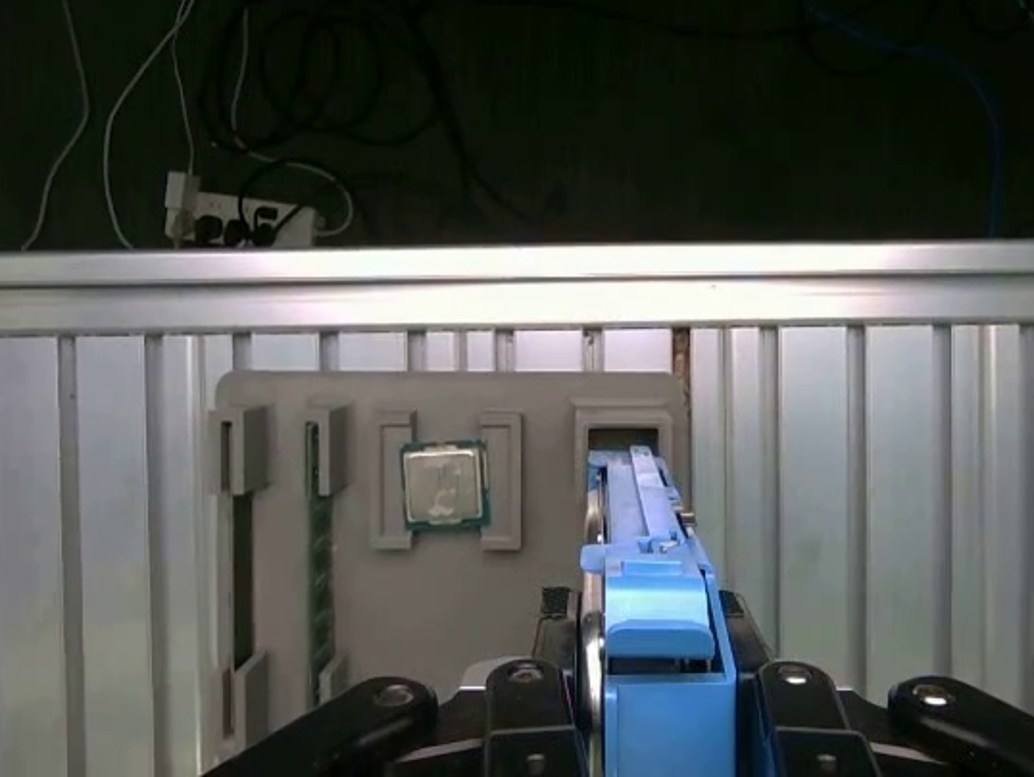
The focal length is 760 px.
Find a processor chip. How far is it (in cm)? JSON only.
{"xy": [444, 474], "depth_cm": 32.4}
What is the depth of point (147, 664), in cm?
34.4
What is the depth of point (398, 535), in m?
0.327
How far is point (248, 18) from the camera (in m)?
1.176
